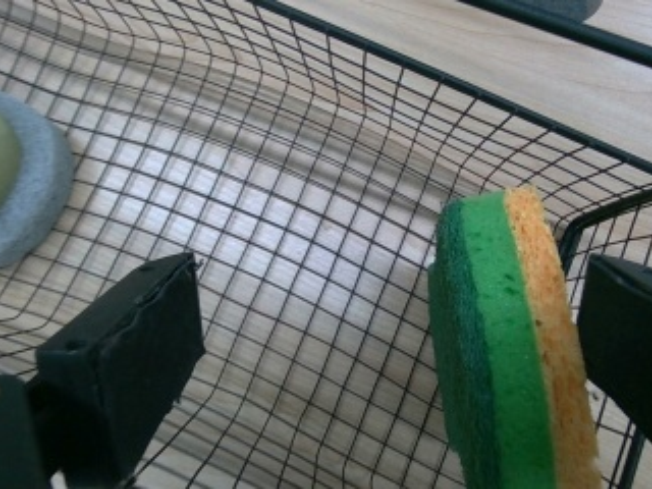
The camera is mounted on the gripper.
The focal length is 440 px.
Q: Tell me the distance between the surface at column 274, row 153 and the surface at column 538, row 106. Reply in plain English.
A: Approximately 132mm.
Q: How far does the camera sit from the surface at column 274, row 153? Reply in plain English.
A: About 212mm.
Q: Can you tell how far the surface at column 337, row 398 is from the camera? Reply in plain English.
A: The camera is 193mm from the surface at column 337, row 398.
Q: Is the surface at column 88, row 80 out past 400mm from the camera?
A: No.
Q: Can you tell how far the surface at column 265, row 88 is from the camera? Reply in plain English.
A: It's 217mm away.
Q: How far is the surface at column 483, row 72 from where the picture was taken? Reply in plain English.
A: 217mm from the camera.
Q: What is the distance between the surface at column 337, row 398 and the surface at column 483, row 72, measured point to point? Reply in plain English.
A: Around 172mm, point to point.
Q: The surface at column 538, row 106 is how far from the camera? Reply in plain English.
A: Around 213mm.
